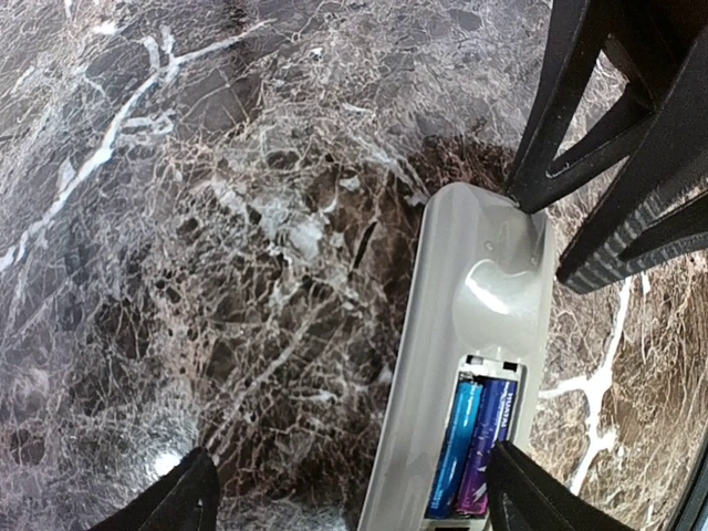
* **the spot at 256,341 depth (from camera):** 11.5 centimetres
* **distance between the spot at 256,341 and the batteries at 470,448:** 7.3 centimetres
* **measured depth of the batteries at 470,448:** 9.8 centimetres
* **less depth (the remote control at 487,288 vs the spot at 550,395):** The remote control at 487,288
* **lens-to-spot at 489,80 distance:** 14.5 centimetres
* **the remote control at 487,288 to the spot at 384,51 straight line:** 10.5 centimetres
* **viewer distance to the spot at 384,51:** 14.0 centimetres
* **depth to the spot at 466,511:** 9.3 centimetres
